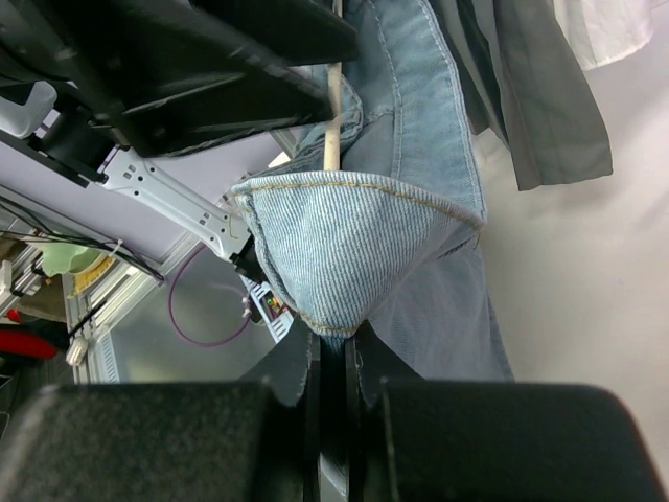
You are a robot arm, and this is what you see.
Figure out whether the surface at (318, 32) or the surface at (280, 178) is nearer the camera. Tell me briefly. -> That's the surface at (280, 178).
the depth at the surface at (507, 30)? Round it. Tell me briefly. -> 35 cm from the camera.
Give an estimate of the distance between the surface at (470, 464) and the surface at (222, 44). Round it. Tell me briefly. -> Roughly 16 cm in a straight line.
